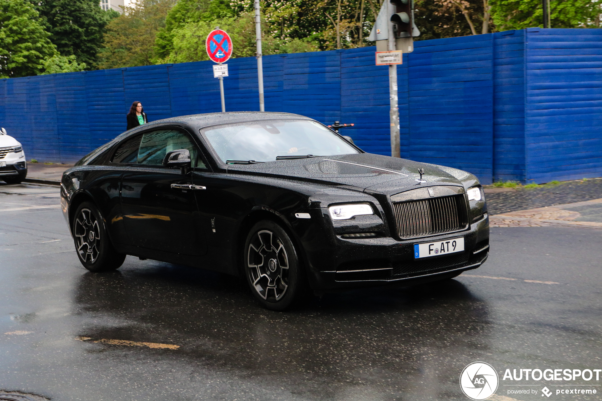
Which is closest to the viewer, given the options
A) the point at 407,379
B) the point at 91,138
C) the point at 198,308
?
the point at 407,379

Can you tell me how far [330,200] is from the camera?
5.18m

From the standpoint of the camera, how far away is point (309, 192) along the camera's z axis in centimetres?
526

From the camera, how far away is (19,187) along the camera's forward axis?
1821 cm

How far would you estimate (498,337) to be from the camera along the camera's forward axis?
477cm

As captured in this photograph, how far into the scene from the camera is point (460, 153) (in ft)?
45.8

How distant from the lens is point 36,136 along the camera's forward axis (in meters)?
25.1

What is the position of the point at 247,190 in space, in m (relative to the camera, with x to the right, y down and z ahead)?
(-0.43, -0.08, 5.69)

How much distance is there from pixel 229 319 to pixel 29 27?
5168 centimetres

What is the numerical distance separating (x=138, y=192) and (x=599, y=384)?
14.6 feet

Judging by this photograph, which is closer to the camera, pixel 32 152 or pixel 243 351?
pixel 243 351

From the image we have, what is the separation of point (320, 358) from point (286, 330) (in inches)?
26.6

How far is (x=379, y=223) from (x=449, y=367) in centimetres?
130

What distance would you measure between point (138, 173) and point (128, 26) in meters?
67.0

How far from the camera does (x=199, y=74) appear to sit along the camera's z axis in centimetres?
1975

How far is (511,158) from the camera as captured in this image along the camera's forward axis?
13.2 metres

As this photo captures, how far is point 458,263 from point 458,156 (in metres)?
8.74

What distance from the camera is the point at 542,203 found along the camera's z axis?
11.1 metres

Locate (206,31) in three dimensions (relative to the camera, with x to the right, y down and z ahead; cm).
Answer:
(-436, -776, 3253)

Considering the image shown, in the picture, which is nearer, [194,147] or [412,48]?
[194,147]

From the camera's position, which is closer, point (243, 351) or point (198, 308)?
point (243, 351)

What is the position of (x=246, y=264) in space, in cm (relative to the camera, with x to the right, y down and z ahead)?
(-44, 52, 576)

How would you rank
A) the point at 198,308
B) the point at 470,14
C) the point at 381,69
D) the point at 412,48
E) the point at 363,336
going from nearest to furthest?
the point at 363,336 → the point at 198,308 → the point at 412,48 → the point at 381,69 → the point at 470,14
